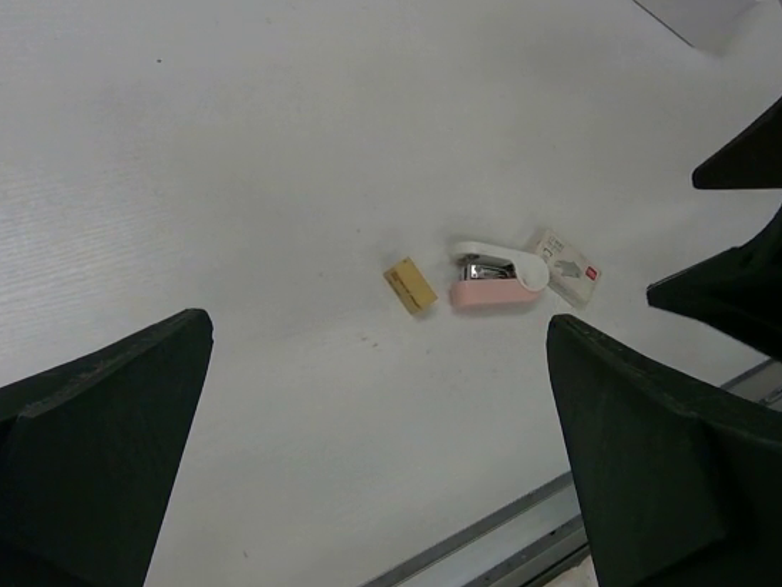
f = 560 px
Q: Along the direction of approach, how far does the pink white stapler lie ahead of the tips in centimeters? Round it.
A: 14 centimetres from the fingertips.
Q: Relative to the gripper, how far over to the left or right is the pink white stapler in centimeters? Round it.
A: 7 centimetres right, approximately.
